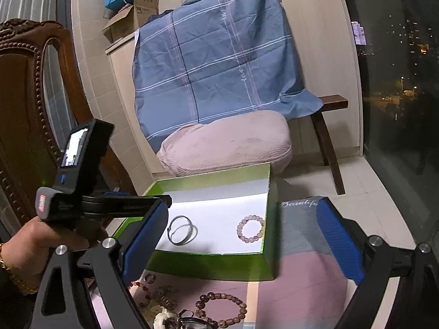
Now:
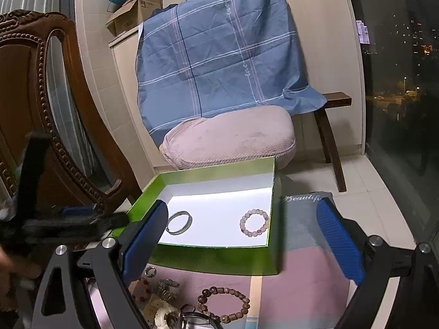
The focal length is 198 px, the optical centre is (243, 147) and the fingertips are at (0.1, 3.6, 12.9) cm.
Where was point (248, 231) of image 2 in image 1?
[245, 237]
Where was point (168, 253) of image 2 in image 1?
[167, 260]
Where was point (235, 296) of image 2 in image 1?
[232, 301]
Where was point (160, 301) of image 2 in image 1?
[159, 307]
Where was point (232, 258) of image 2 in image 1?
[229, 264]
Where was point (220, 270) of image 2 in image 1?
[217, 276]
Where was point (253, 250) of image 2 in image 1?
[249, 257]
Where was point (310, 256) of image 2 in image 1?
[305, 261]
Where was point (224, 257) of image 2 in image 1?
[221, 263]
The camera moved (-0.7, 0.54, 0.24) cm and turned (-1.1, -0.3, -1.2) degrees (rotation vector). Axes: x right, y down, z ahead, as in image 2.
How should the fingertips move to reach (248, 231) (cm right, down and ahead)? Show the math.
In image 1: (245, 237)
Lens distortion: small
With the camera's turn undone = (245, 237) rotated by (1.1, 0.3, 1.2) degrees = (244, 232)
Parallax in x = 244 - 248 = -4 px, too small to triangulate
Estimated depth ≈ 30.6 cm
Right of the camera ≈ 0.9 cm
Down from the camera ≈ 14.0 cm
Offset = (right, down, depth) - fingertips = (0.9, 14.0, 30.6) - (0.1, 3.6, 12.9) = (0.8, 10.4, 17.7) cm
Would the fingertips close on that exact spot? no
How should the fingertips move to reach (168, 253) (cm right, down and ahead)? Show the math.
In image 1: (167, 260)
Lens distortion: too large to triangulate
Estimated depth ≈ 23.7 cm
Right of the camera ≈ -10.6 cm
Down from the camera ≈ 15.1 cm
Offset = (right, down, depth) - fingertips = (-10.6, 15.1, 23.7) - (0.1, 3.6, 12.9) = (-10.7, 11.5, 10.8) cm
Would the fingertips close on that exact spot? no
